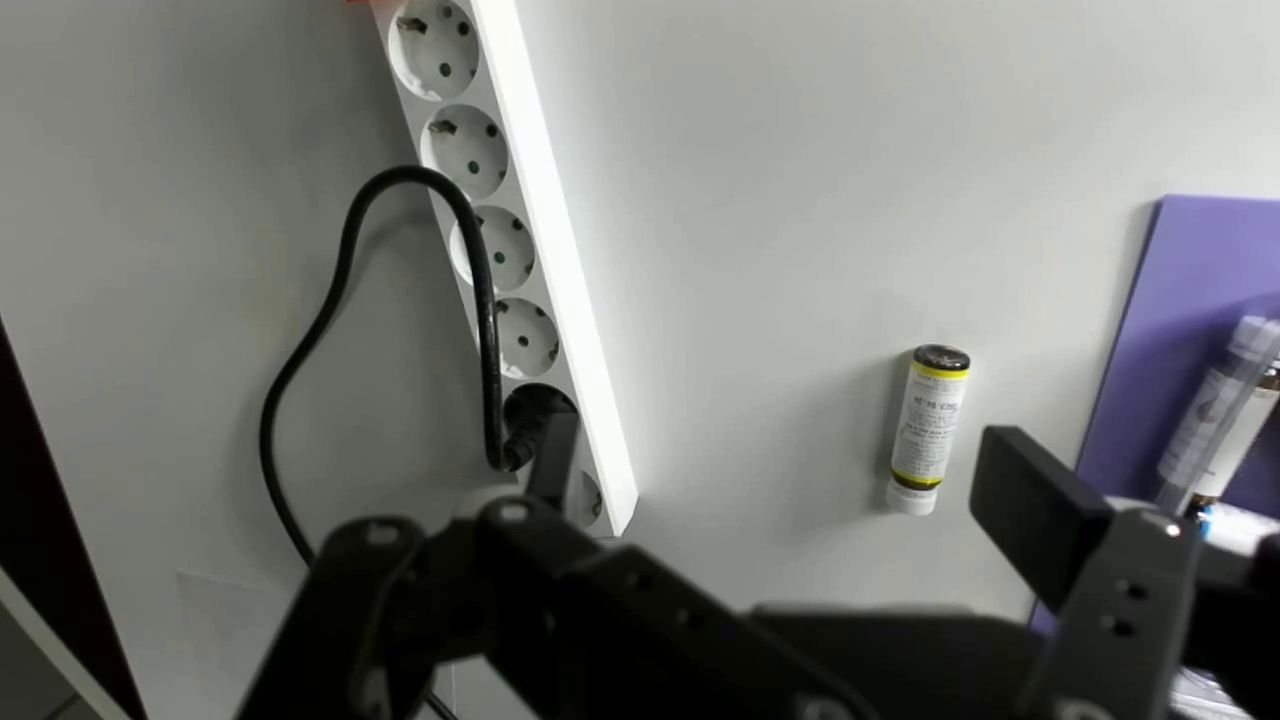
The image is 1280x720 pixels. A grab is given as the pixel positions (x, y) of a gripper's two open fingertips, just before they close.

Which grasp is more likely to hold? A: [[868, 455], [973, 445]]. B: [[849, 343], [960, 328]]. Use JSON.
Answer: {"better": "A", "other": "slips"}

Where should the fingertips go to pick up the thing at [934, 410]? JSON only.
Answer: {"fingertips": [[872, 423], [975, 437]]}

